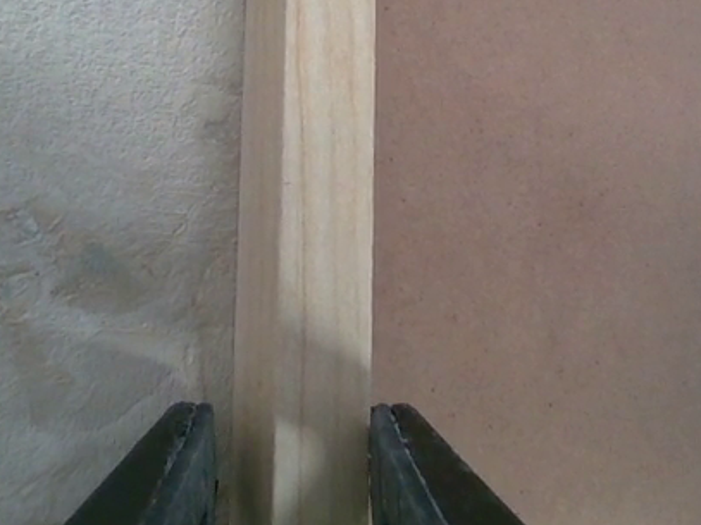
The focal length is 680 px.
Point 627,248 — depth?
approx. 141 mm

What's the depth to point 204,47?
approx. 101 mm

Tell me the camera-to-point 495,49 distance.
approx. 123 mm

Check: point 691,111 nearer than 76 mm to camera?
no

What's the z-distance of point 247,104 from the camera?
approx. 102 mm

